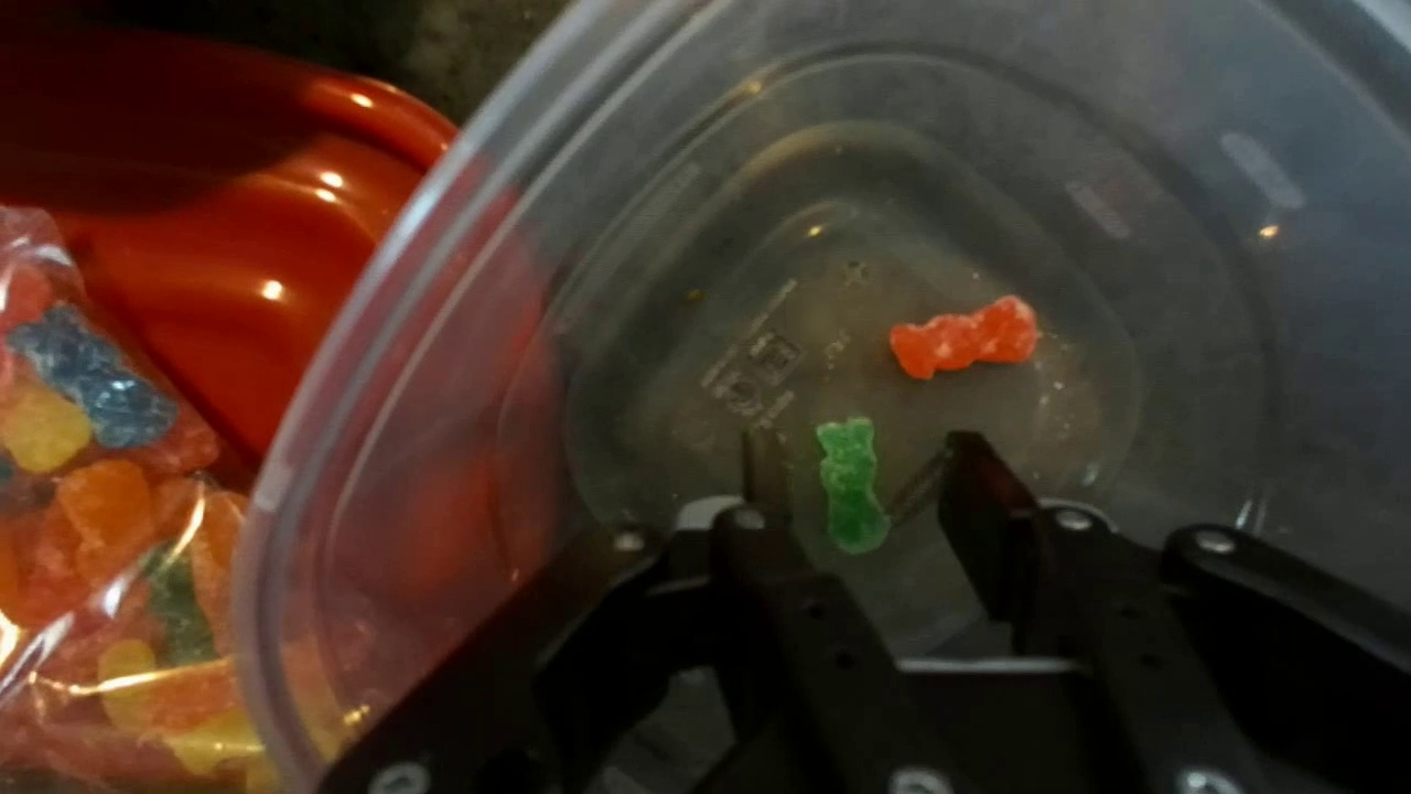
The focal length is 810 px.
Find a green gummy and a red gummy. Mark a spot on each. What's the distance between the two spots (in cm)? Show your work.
Green gummy: pixel (851, 486), depth ~ 17.9 cm
Red gummy: pixel (966, 335), depth ~ 16.6 cm
Offset in the image plane ~ 3.9 cm
Depth offset = 17.9 - 16.6 = 1.3 cm
Total distance = sqrt(offset in the image plane**2 + depth offset**2) = sqrt(3.9**2 + 1.3**2) = 4.1 cm
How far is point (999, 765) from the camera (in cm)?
8.1
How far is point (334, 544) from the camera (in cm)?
10.0
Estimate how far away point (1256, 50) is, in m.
0.09
